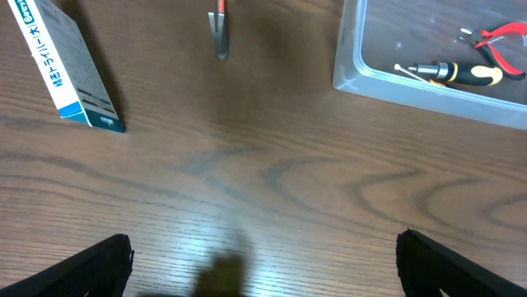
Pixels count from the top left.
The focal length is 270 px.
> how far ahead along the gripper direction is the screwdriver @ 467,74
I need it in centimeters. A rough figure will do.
29 centimeters more.
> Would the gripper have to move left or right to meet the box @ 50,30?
Left, as far as I can tell.
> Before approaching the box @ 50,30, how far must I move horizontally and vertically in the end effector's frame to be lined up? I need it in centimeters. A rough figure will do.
Move the gripper 20 centimeters to the left and 6 centimeters up.
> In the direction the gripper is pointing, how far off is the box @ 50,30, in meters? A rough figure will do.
The box @ 50,30 is 0.21 meters ahead.
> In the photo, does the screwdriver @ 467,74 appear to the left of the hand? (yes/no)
no
